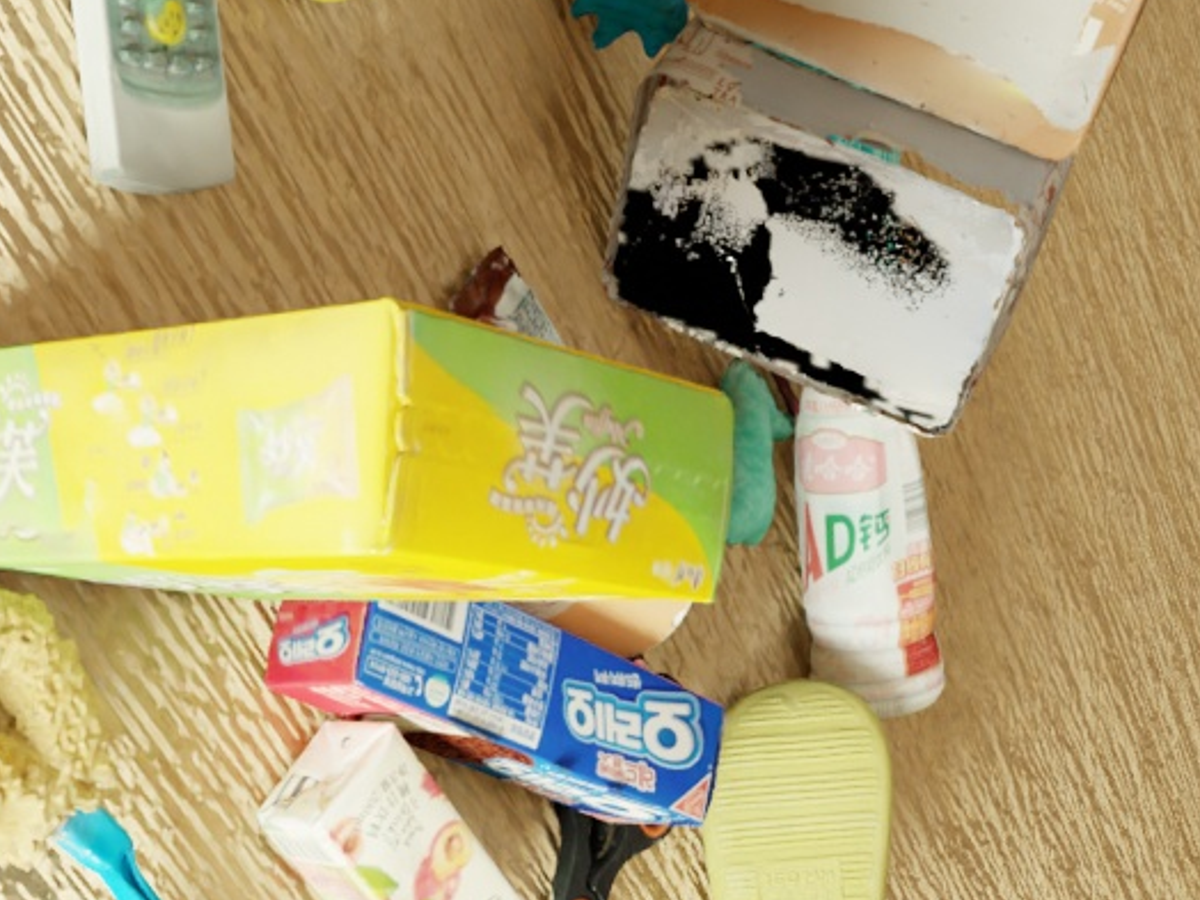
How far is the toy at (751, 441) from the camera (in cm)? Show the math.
Edge pixels: (749, 362), (757, 544)
Real span ≈ 8.8 cm
Span in the image = √((757 − 749)² + (544 − 362)²) = 182 px
Focal length ≈ 2100 px
Distance = focal length × real span ÷ span in the image = 2100 × 8.8 ÷ 182 = 101.5 cm
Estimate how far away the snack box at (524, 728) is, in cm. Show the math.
Edge pixels: (277, 606), (713, 778)
Real span ≈ 18.7 cm
Span in the image = √((713 − 277)² + (778 − 606)²) = 469 px
Distance = focal length × real span ÷ span in the image = 2100 × 18.7 ÷ 469 = 83.7 cm
